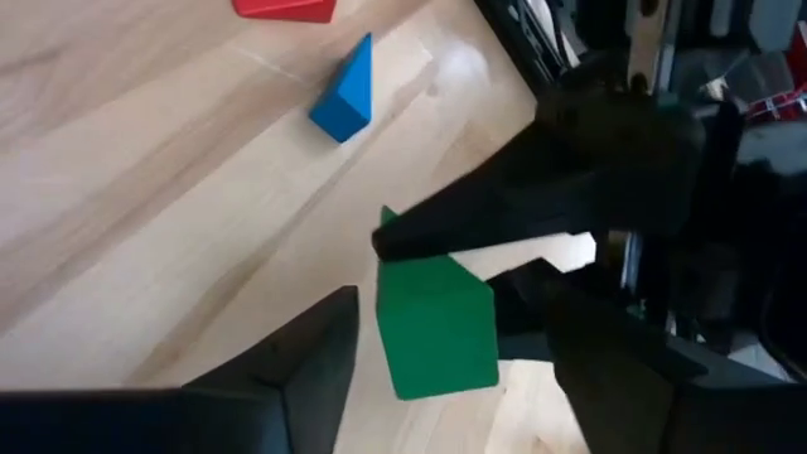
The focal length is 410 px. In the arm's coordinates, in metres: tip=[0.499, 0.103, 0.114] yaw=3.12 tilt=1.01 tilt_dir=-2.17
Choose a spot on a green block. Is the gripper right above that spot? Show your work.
Green block: pixel (435, 315)
Spot straight below the gripper: (446, 298)
Error right in the image ≈ -0.010 m
Error up in the image ≈ -0.007 m
Image right, in the arm's axes = (cos(yaw), sin(yaw)) = (cos(3.12), sin(3.12)) = (-1.000, 0.022)
Image up, in the arm's axes = (-sin(yaw), cos(yaw)) = (-0.022, -1.000)
Move = error right * image right + error up * image up = -0.010 * (-1.000, 0.022) + (-0.007) * (-0.022, -1.000) = (0.010, 0.007) m
New position = tip + move = (0.499, 0.103) + (0.010, 0.007) = (0.509, 0.110) m
Length of the move = sqrt(0.010^2 + 0.007^2) = 0.012 m
Lined up (within 0.02 m)? 0.012 < 0.02, so yes
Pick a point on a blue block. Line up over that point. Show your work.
Blue block: pixel (343, 109)
Spot straight below the gripper: (446, 298)
Error right in the image ≈ 0.012 m, ignoring height (the point only appears left of the landing spot because of the viewpoint)
Error up in the image ≈ 0.126 m
Image right, in the arm's axes = (cos(yaw), sin(yaw)) = (cos(3.12), sin(3.12)) = (-1.000, 0.022)
Image up, in the arm's axes = (-sin(yaw), cos(yaw)) = (-0.022, -1.000)
Move = error right * image right + error up * image up = 0.012 * (-1.000, 0.022) + 0.126 * (-0.022, -1.000) = (-0.015, -0.126) m
New position = tip + move = (0.499, 0.103) + (-0.015, -0.126) = (0.484, -0.023) m
Length of the move = sqrt((-0.015)^2 + (-0.126)^2) = 0.127 m
Lined up before the move (within 0.02 m)? 0.127 >= 0.02, so no
